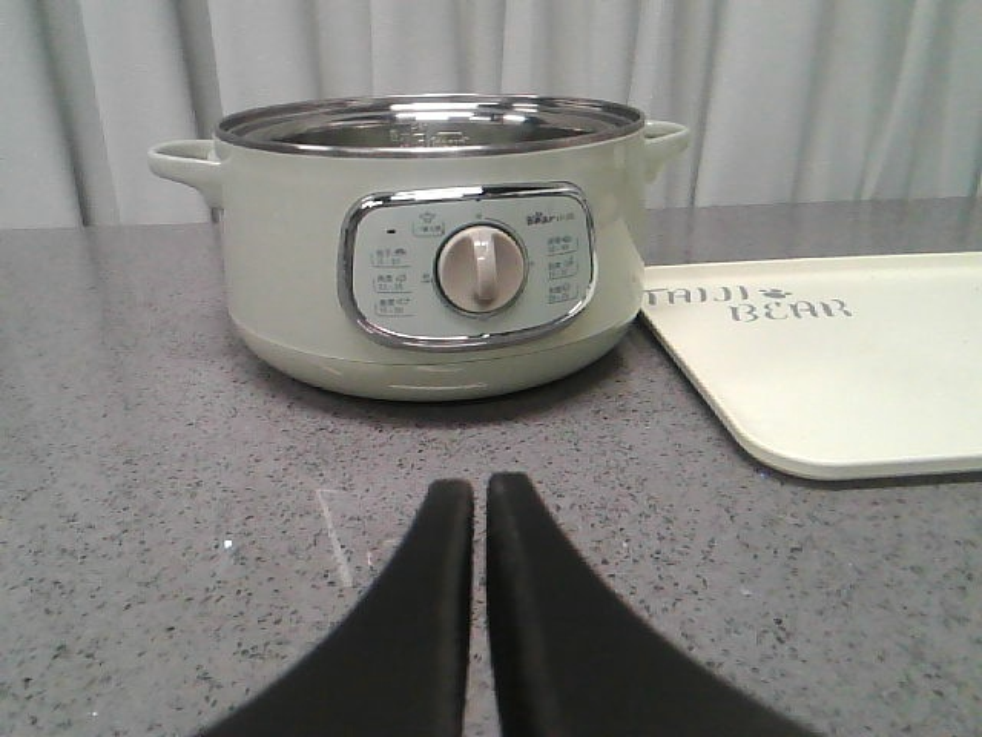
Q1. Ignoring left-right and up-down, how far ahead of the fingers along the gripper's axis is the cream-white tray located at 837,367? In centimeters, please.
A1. about 28.1 centimeters

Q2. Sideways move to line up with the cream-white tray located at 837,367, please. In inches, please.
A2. 8.1 inches right

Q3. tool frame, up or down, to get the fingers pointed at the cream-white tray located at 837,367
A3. down

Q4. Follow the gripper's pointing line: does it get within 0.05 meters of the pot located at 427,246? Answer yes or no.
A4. yes

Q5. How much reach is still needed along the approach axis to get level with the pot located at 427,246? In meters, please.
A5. about 0.220 meters

